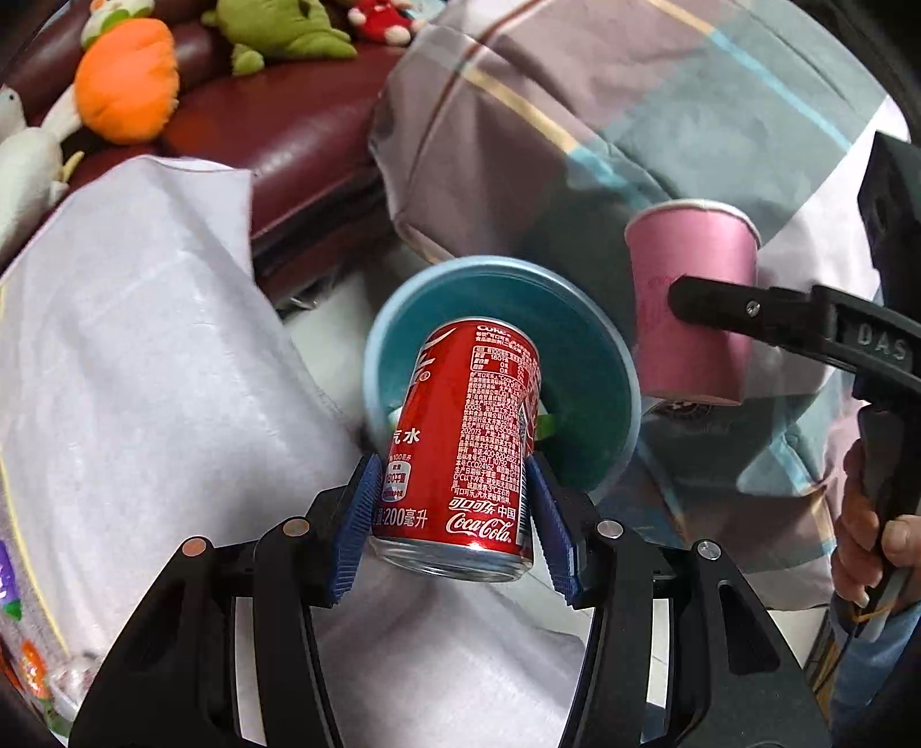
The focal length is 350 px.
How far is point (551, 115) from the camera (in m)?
0.227
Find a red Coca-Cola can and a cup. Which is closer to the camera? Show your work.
Red Coca-Cola can: pixel (452, 512), depth ≈ 8.9 cm
Cup: pixel (711, 240), depth ≈ 11.2 cm
Comparison: 8.9 < 11.2
Answer: red Coca-Cola can
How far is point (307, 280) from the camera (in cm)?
59.9
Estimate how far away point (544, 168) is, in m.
0.252
